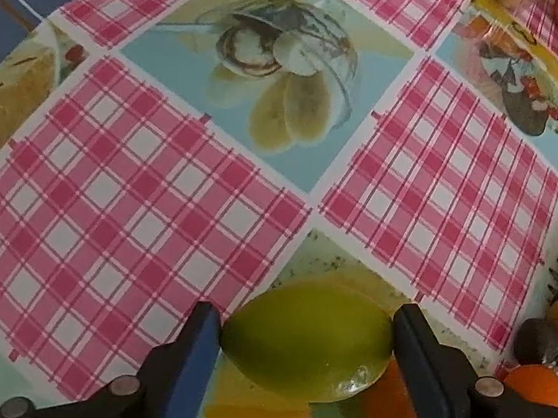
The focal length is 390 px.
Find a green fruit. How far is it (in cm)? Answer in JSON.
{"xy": [307, 341], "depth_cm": 10.3}
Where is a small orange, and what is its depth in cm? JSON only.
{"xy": [538, 384], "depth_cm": 14.1}
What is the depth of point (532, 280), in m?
0.19
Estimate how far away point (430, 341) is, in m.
0.09
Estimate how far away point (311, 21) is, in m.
0.20
